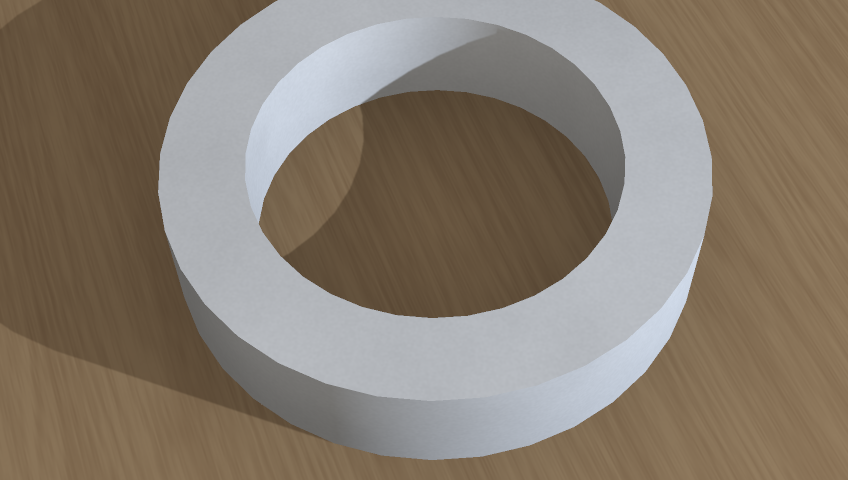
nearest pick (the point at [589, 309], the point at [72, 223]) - The point at [589, 309]
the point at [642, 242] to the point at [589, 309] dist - 1.9 cm
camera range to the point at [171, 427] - 26.7 cm
